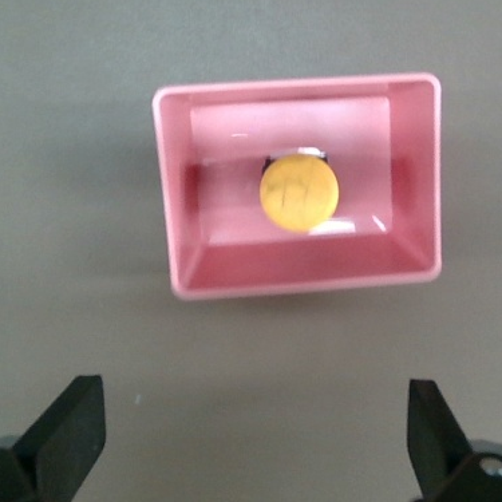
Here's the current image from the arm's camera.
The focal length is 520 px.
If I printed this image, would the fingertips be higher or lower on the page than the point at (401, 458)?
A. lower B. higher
B
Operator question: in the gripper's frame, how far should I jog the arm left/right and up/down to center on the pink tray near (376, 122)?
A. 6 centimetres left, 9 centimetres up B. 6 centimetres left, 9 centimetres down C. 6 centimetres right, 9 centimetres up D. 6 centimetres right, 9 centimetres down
C
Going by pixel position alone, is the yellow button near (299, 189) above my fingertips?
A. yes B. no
A
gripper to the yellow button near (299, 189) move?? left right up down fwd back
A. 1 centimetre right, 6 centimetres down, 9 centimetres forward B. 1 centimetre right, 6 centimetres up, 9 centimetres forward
B
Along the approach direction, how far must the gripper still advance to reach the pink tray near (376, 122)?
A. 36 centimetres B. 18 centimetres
B
